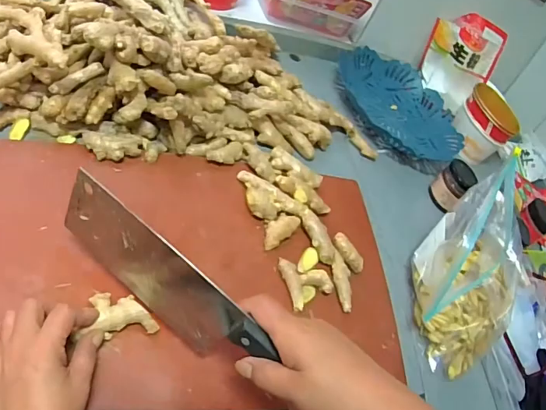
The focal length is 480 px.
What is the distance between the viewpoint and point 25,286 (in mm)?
393

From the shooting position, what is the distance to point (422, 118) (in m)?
0.879

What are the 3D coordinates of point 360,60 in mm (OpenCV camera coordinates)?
(179, -265, 862)

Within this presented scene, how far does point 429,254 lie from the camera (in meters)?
0.597

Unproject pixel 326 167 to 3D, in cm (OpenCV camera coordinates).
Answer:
(8.0, -5.5, 69.7)

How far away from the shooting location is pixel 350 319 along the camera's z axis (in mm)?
539

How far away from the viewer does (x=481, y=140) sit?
2.785 ft

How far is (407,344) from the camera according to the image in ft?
1.871

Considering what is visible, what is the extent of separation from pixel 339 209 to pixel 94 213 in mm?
341

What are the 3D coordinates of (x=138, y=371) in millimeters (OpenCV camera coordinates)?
(-115, 148, 395)

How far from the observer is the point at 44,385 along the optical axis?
1.006 feet

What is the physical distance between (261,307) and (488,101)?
0.714 metres

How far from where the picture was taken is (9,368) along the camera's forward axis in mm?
313

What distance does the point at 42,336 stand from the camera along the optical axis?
322mm
